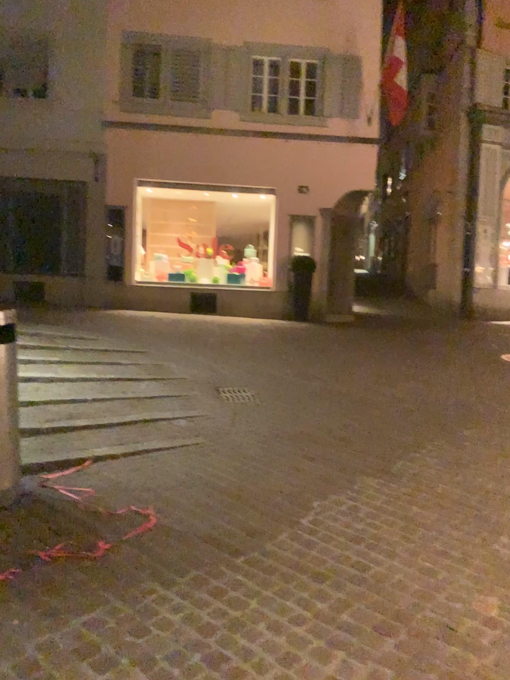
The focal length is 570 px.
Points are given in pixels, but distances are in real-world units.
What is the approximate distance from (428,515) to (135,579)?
1.73m

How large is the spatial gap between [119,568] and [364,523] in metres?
1.38

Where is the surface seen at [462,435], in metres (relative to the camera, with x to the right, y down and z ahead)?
(1.73, 0.86, 4.70)

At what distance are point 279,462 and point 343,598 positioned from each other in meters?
1.65

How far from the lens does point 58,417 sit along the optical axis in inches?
187

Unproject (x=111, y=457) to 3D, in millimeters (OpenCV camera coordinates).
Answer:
(-1055, 922, 4195)

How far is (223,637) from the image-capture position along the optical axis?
7.57 ft

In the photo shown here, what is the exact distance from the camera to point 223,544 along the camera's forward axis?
9.96 feet

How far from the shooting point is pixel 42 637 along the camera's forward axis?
2.33 meters

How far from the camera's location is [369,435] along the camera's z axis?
4.75 metres

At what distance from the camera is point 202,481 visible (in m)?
3.85

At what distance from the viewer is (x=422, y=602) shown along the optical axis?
8.32ft

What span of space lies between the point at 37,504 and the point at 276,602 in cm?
170

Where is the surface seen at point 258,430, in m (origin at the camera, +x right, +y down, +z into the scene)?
(0.03, 0.84, 4.84)

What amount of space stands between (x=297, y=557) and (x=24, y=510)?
1679 millimetres

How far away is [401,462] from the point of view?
4184mm

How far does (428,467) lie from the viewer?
13.4 ft
